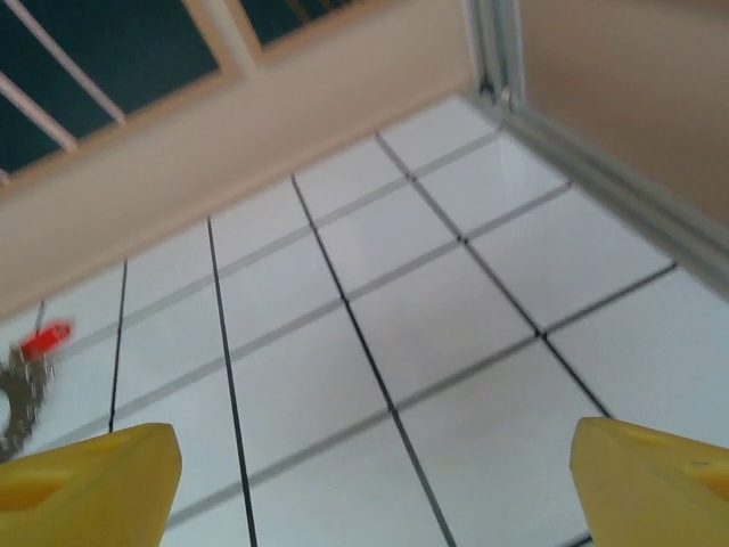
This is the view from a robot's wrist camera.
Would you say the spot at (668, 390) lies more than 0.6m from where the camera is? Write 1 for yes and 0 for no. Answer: 0
